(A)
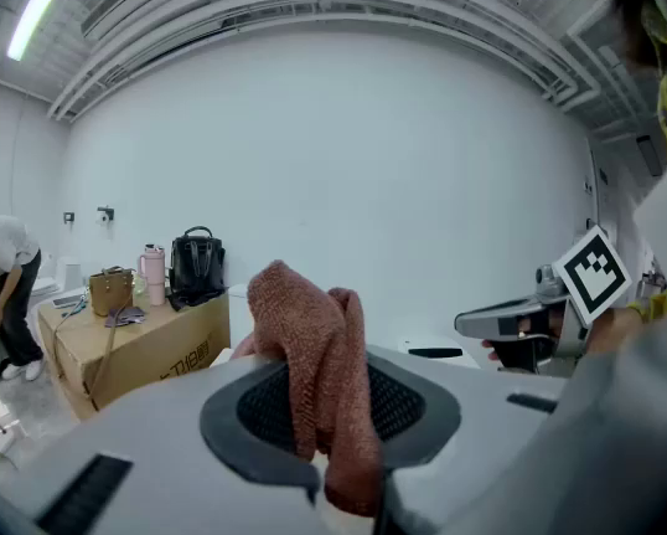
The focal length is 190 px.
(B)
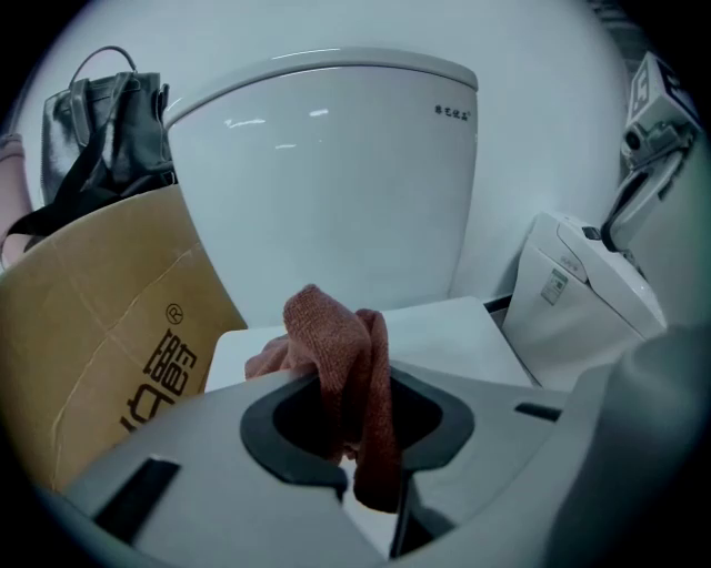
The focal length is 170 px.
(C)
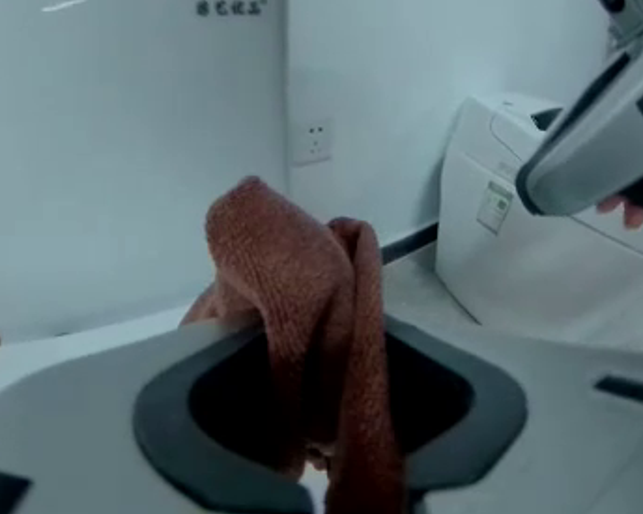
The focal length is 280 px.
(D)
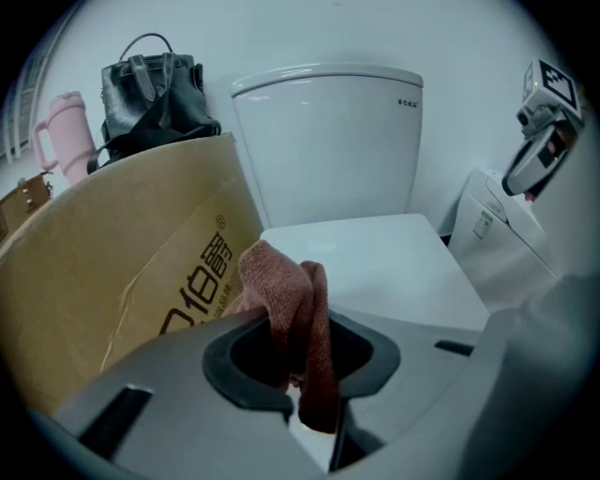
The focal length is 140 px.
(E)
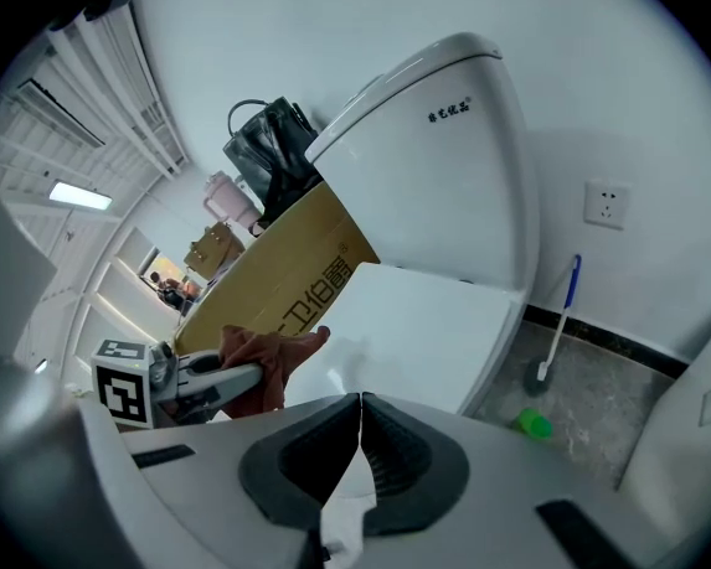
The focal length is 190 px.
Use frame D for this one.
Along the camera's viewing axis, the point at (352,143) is 213 mm out.
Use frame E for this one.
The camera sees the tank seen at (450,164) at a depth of 178 mm.
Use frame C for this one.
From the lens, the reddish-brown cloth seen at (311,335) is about 86 mm away.
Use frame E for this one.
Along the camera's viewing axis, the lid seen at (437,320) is 257 mm out.
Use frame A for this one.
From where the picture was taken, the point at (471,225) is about 916 mm away.
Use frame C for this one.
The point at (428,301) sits 791 mm from the camera.
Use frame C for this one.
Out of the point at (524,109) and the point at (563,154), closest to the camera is the point at (563,154).
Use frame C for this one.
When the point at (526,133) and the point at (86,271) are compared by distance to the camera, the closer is the point at (86,271).
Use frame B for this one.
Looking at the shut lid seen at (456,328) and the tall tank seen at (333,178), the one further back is the shut lid.
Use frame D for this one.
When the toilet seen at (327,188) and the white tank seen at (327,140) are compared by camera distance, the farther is the toilet.
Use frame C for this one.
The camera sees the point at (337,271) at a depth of 94 mm.
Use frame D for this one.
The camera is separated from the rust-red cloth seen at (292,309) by 70 mm.
